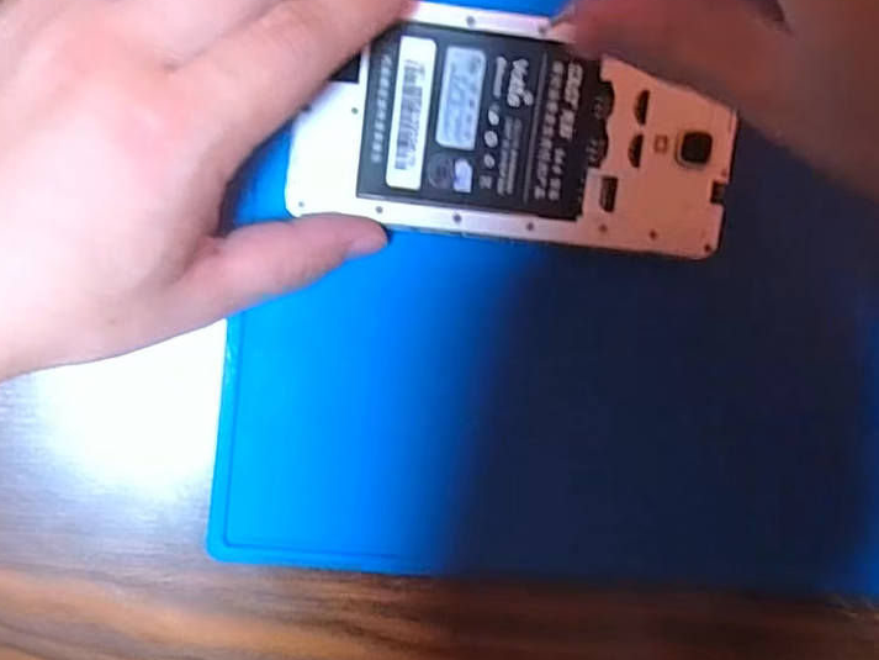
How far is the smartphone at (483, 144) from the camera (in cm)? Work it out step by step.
Edge pixels: (293, 121), (730, 173)
Physical size parallel to the image plane ≈ 14.0 cm
Apparent size = sqrt((730 - 293)^2 + (173 - 121)^2) = 440 px
Focal length ≈ 750 px
Depth = focal length * physical size / apparent size = 750 * 14.0 / 440 = 23.9 cm
